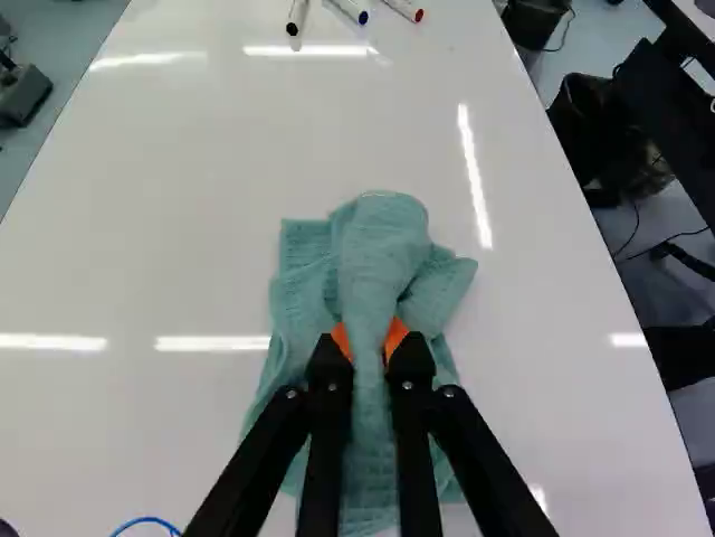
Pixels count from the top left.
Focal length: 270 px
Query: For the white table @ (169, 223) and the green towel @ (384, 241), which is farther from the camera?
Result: The white table
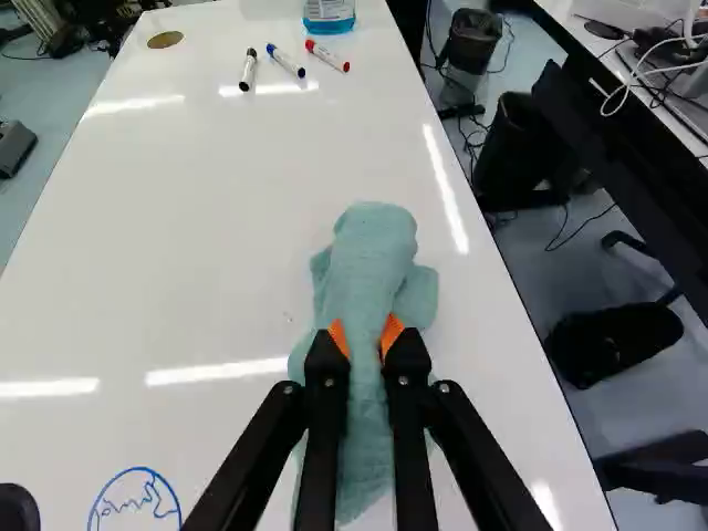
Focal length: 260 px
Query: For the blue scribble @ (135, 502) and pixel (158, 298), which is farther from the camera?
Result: Pixel (158, 298)
